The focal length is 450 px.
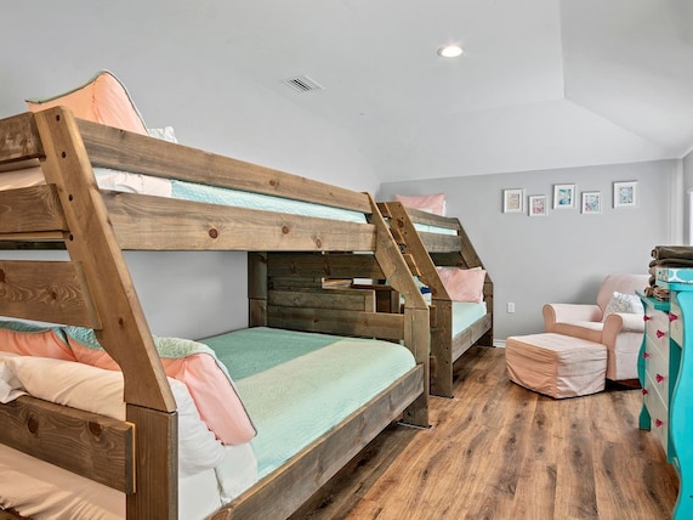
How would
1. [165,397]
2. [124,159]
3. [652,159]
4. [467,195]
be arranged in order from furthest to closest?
[467,195]
[652,159]
[124,159]
[165,397]

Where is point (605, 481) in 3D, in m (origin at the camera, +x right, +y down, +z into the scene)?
(1.20, 1.03, 2.03)

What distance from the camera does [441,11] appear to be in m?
2.49

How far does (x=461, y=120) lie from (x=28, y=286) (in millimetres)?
4026

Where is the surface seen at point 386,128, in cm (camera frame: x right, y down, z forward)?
(42, -136, 458)

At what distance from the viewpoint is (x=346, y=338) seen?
272 centimetres

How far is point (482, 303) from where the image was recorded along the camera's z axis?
4.57m

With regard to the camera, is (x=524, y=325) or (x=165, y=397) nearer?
(x=165, y=397)

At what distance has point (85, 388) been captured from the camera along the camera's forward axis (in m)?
1.13

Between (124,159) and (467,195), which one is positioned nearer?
(124,159)

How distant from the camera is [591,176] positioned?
4.43m

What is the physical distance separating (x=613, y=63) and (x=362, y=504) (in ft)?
9.39

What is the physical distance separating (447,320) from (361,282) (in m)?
1.80

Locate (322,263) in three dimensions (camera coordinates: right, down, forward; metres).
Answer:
(-0.16, 0.02, 3.06)

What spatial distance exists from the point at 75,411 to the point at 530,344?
10.0ft

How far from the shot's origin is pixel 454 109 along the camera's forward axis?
4.18 metres

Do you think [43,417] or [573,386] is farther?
[573,386]

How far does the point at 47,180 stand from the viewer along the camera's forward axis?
110 centimetres

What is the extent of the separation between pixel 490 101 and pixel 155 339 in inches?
140

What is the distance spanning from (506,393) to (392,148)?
2.85 m

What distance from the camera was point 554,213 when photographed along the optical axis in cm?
459

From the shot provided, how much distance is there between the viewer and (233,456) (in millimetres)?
1246

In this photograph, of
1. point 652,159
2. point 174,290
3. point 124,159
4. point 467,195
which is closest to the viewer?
point 124,159
